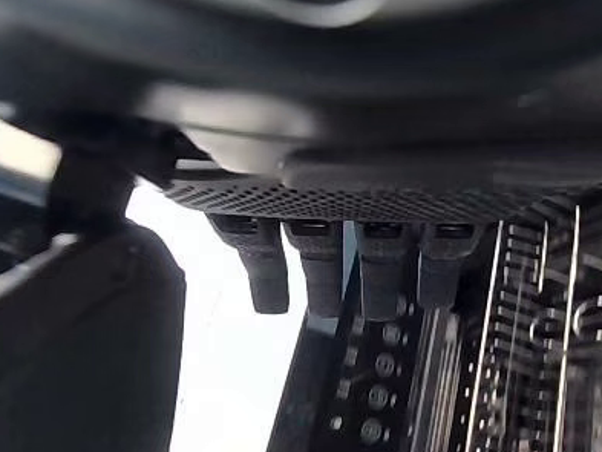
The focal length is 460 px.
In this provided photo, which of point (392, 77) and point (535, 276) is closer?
point (392, 77)

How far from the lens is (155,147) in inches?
2.68

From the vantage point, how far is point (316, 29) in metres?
0.050

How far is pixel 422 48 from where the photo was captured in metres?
0.048

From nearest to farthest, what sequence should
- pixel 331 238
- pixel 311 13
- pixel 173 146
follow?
pixel 311 13 → pixel 173 146 → pixel 331 238

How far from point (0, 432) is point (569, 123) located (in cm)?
7.5

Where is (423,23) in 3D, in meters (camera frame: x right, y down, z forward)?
(0.012, -0.020, 0.047)

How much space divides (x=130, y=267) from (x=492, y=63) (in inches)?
2.12

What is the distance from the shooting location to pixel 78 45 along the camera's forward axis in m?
0.053

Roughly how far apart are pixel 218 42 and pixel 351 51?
0.014 meters

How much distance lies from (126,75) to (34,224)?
0.067 ft

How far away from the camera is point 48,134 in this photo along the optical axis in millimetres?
62

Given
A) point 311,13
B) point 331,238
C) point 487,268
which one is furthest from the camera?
point 487,268

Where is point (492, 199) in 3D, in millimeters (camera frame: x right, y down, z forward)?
(34, -5, 78)

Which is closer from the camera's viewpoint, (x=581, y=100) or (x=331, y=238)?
(x=581, y=100)

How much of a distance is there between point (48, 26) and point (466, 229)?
101 mm

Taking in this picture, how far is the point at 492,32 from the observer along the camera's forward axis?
46mm

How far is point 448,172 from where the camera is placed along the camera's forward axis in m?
0.063

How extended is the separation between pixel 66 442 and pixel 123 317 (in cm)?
1.7

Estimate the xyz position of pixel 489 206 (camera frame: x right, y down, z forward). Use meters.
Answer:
(0.035, -0.004, 0.083)

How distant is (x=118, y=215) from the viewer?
2.69 inches

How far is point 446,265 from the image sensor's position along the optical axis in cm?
14.3

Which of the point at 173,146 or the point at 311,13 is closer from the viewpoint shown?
the point at 311,13
